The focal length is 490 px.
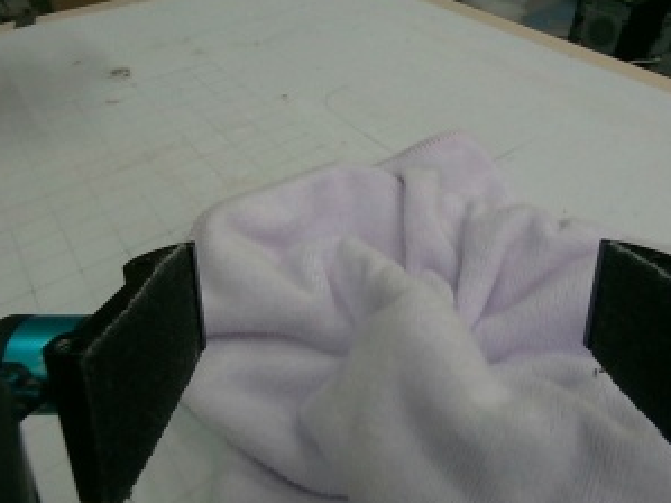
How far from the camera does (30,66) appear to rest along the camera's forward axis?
440mm

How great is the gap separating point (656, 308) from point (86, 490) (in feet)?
0.297

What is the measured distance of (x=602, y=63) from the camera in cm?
41.5

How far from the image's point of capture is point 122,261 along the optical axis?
0.841 ft

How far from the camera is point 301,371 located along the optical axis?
19.0 cm

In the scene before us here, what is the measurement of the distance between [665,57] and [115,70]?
1.658m

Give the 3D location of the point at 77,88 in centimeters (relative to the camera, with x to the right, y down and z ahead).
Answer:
(-21.4, -13.5, 40.5)

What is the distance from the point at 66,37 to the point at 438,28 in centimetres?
37.3

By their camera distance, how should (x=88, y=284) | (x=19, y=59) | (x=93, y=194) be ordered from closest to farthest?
(x=88, y=284) < (x=93, y=194) < (x=19, y=59)

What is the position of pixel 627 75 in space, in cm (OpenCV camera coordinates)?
(24.4, -14.7, 40.1)

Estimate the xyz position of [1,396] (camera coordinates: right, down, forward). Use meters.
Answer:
(-0.039, 0.017, 0.057)

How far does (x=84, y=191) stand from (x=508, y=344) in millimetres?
259

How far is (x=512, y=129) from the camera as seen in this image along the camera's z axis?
340mm

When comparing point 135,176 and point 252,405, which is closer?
point 252,405

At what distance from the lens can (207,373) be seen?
0.645 ft

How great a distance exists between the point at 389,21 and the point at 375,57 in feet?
0.297

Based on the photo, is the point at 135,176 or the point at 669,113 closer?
the point at 135,176

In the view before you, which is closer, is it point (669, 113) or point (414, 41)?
point (669, 113)

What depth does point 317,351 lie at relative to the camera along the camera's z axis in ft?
0.639

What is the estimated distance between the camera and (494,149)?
0.320m

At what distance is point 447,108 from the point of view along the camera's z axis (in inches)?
14.19

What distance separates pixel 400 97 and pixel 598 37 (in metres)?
1.488

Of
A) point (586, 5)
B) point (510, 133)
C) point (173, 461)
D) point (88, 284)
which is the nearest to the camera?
point (173, 461)
